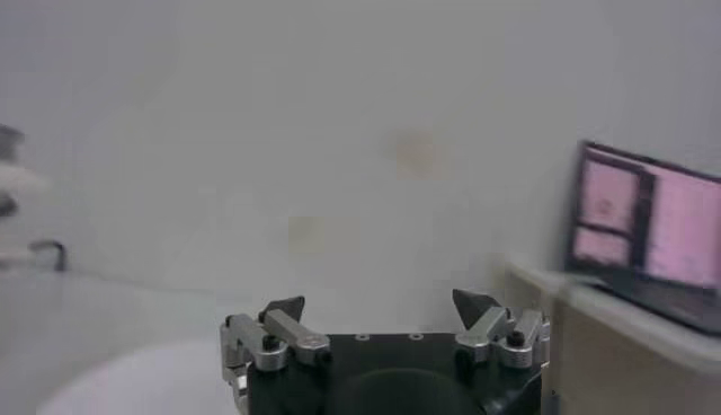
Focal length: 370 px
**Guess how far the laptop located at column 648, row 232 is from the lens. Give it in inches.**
28.2 in

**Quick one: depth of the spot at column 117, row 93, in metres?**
0.578 m

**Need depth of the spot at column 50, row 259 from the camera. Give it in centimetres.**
58.5 cm

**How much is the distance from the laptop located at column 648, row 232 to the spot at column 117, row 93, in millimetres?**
978 mm

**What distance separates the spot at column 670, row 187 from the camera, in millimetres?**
733 mm

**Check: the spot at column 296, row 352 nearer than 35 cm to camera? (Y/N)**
Y

